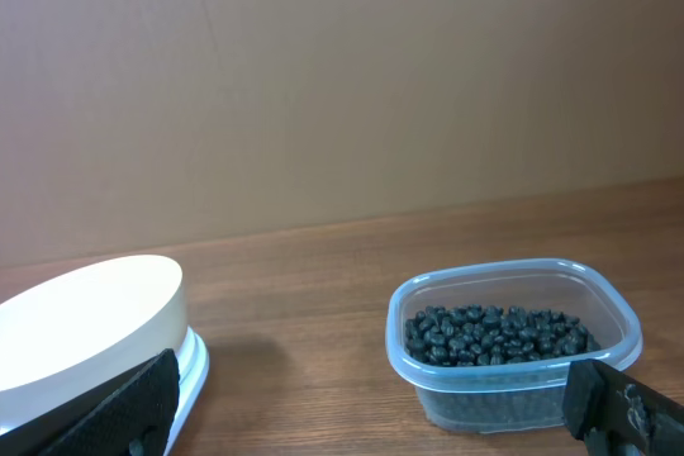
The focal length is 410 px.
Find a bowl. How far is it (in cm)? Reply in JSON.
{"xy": [485, 399], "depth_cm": 25.5}
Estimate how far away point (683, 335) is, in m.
0.328
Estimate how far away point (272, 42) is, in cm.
53.4
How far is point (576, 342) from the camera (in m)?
0.286
